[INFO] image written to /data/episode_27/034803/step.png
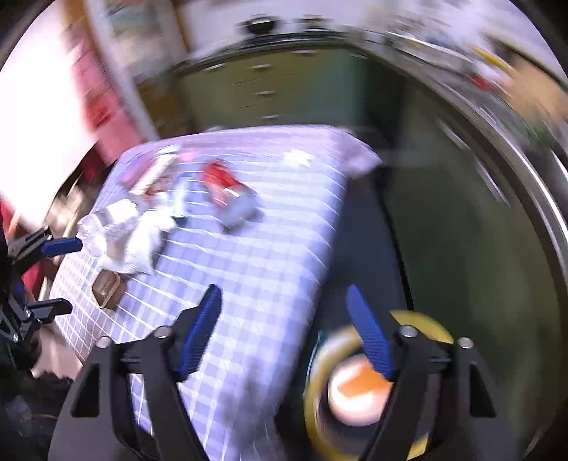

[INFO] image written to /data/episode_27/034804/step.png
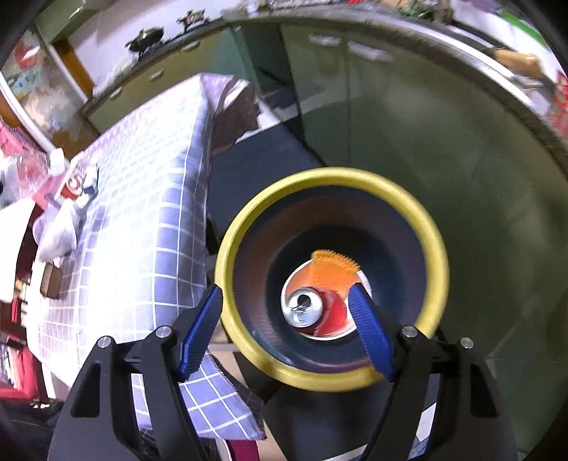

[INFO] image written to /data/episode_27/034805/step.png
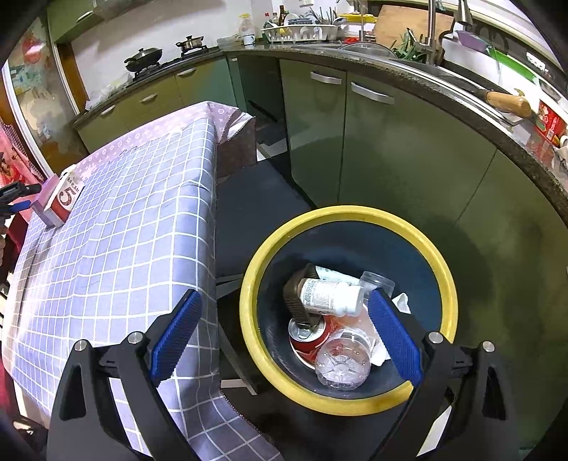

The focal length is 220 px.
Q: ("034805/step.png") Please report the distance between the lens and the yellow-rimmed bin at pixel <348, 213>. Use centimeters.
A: ~25.9 cm
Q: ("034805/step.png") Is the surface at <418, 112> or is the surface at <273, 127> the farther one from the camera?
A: the surface at <273, 127>
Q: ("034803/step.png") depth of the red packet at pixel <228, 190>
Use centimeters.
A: ~28.8 cm
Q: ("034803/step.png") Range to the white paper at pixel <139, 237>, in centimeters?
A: ~28.8 cm
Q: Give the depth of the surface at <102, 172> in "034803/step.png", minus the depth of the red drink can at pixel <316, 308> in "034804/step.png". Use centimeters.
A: 89.8 cm
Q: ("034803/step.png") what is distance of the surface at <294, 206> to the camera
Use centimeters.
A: ~33.4 cm
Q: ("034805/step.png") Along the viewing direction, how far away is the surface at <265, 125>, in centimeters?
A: ~117.5 cm
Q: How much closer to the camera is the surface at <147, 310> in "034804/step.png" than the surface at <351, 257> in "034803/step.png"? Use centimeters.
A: 85.2 cm
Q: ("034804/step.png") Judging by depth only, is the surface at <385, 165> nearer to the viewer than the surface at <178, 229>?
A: nope
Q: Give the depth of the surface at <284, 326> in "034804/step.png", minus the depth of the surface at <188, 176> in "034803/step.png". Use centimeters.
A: -14.9 cm
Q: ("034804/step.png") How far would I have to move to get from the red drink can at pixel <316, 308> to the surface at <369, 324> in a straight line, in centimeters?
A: ~19.5 cm
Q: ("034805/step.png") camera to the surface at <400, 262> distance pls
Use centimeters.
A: ~26.1 cm
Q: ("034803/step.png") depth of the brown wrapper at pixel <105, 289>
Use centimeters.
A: ~27.8 cm
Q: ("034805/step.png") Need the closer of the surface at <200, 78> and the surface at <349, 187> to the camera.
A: the surface at <349, 187>
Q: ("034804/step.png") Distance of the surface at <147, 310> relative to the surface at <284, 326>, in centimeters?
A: ~18.0 cm
